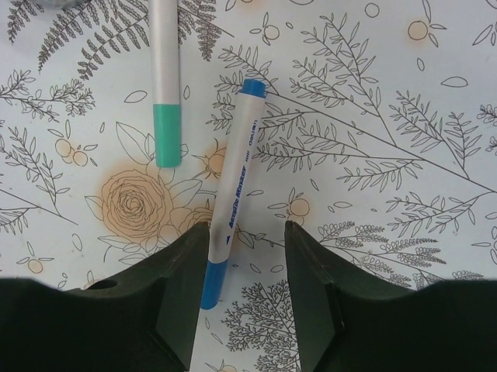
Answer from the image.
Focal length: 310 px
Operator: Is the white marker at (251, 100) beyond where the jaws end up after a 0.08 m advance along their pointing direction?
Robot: no
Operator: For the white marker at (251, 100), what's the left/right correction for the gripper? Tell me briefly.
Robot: Close to 0.002 m right.
